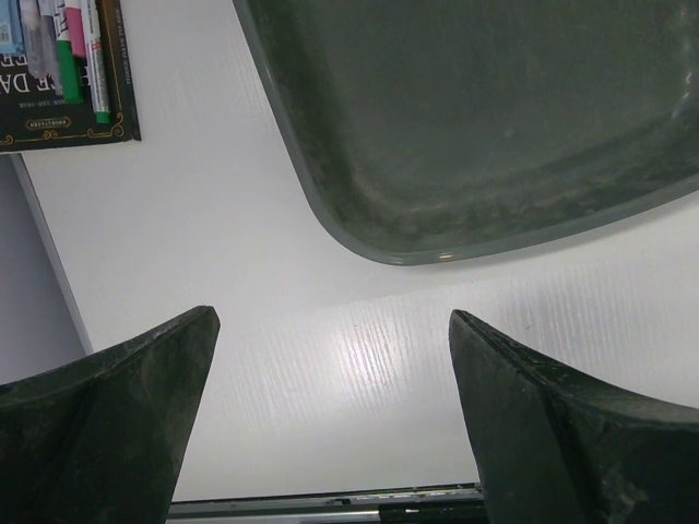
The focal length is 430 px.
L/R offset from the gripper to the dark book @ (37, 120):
Left by 0.247 m.
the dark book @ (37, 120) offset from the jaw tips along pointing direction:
0.214 m.
